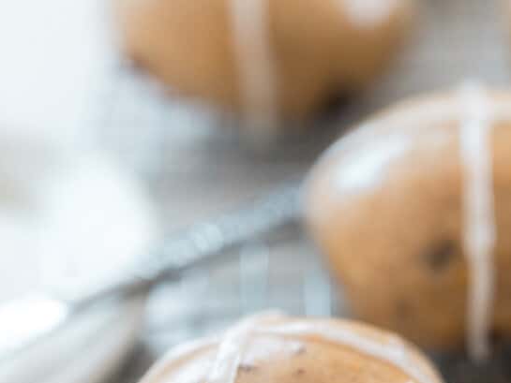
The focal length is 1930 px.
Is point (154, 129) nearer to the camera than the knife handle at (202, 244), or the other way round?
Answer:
knife handle at (202, 244)
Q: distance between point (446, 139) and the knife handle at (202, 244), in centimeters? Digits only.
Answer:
6.4
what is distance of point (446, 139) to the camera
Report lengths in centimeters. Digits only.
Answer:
41.6
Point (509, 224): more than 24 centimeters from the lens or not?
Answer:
Yes
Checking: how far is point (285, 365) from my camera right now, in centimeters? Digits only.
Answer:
35.8
